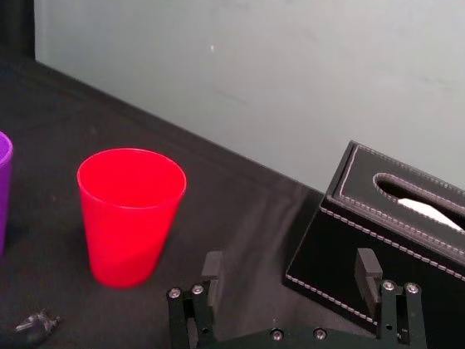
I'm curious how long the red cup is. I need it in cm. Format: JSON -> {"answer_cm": 9.3}
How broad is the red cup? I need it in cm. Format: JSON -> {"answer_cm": 5.6}
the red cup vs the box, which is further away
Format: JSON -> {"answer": "box"}
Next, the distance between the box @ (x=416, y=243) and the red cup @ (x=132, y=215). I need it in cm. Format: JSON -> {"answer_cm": 18.0}
